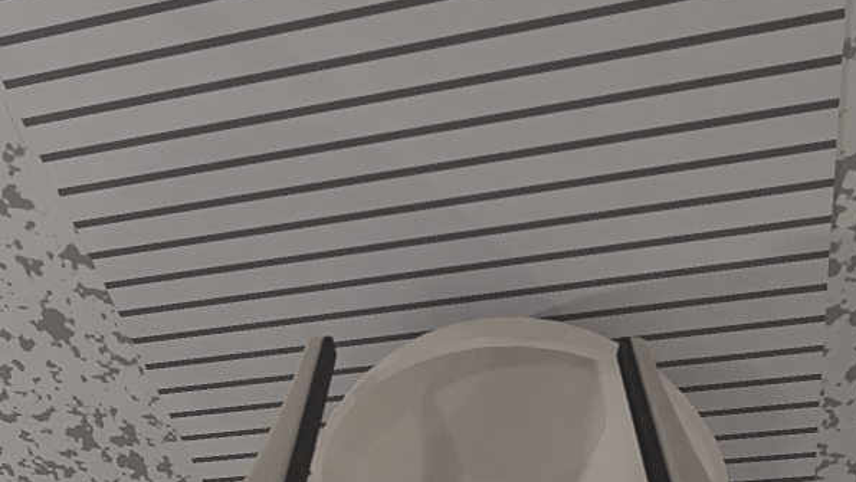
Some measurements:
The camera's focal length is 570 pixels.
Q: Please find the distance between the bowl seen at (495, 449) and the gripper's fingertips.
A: Around 3.5 in.
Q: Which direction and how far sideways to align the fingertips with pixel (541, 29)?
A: Right: 0.6 in.
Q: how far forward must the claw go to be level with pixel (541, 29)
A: Around 2.4 in.
